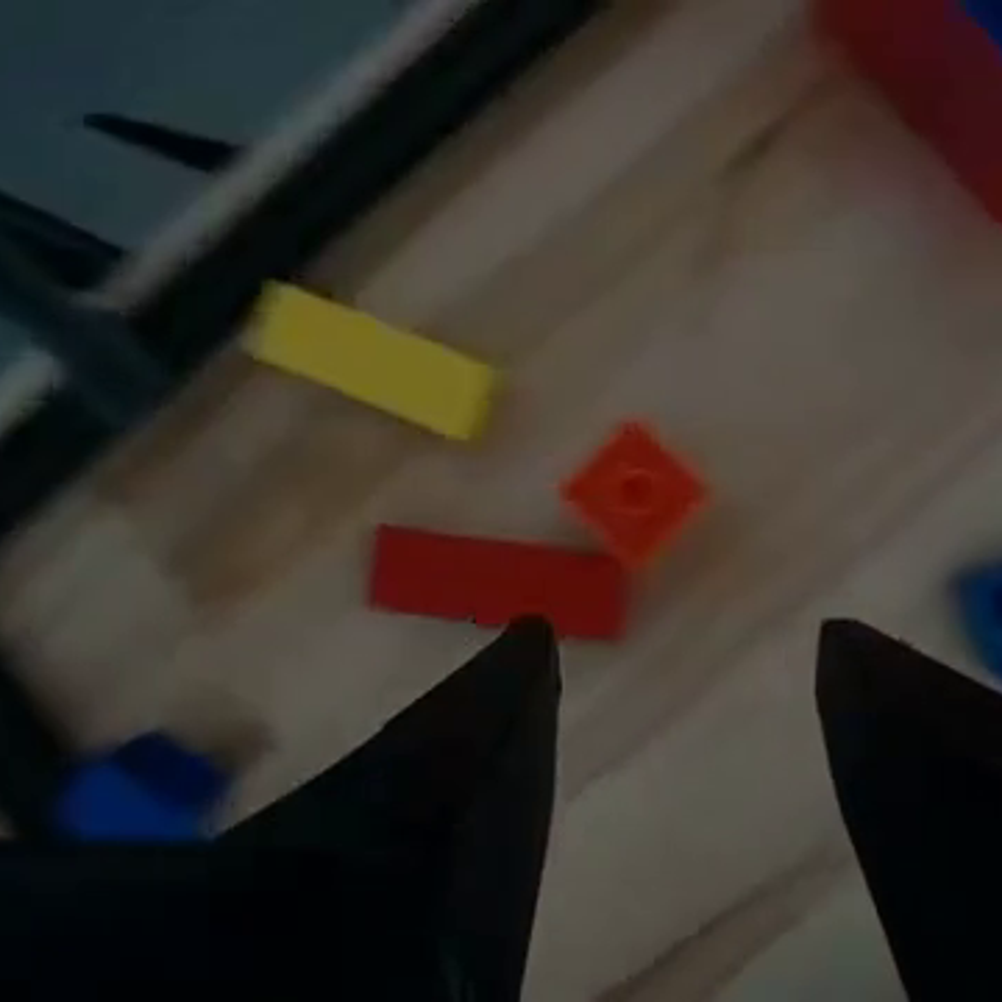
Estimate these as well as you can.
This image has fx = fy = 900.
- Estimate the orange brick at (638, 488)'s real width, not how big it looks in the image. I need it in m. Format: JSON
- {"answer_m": 0.03}
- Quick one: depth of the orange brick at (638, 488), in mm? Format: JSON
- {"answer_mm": 254}
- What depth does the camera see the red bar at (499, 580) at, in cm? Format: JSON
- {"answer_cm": 26}
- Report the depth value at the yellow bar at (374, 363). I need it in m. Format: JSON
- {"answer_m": 0.27}
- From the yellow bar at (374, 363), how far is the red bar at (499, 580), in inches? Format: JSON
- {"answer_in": 3}
